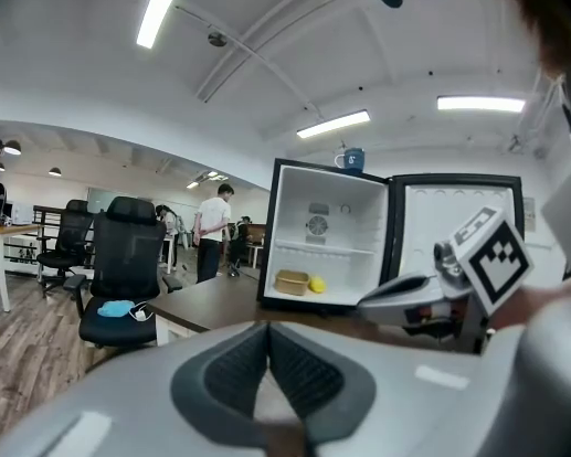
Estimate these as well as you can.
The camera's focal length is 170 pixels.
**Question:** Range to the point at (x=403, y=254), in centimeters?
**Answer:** I'd estimate 45.5 centimeters.

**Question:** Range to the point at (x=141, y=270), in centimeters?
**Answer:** I'd estimate 85.5 centimeters.

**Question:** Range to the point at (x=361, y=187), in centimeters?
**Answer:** I'd estimate 58.0 centimeters.

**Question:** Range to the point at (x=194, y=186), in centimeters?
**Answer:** I'd estimate 453.5 centimeters.

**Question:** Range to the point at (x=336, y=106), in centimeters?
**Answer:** I'd estimate 254.3 centimeters.

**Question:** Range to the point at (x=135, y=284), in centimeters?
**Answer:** I'd estimate 81.3 centimeters.

